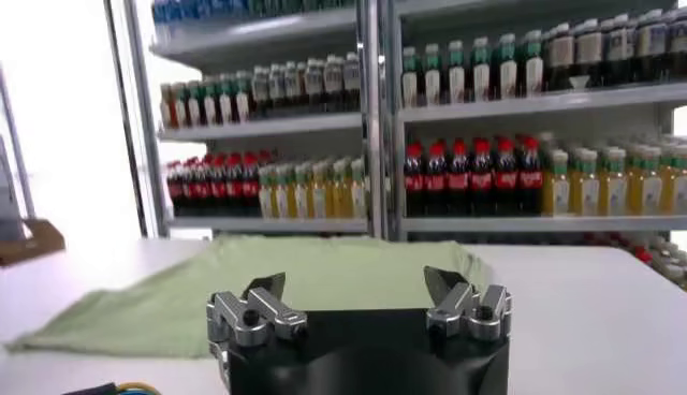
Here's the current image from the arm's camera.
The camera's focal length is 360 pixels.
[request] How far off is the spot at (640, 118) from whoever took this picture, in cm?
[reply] 83.1 cm
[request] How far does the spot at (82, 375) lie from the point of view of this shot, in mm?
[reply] 280 mm
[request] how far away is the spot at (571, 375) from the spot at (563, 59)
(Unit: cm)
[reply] 59.7 cm
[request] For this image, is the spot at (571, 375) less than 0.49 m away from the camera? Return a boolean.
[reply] true
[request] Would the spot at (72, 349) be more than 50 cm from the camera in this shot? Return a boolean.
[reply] false
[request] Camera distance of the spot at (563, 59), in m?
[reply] 0.660 m
